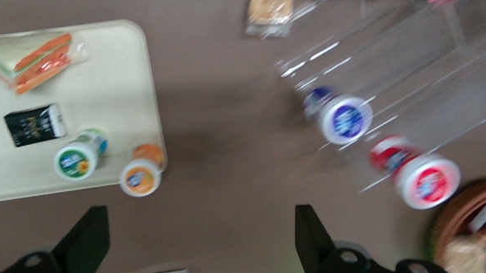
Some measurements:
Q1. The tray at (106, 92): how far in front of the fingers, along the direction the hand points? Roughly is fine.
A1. Approximately 36 cm

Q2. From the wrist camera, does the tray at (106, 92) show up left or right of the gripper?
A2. Left

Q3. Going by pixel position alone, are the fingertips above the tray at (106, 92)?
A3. No

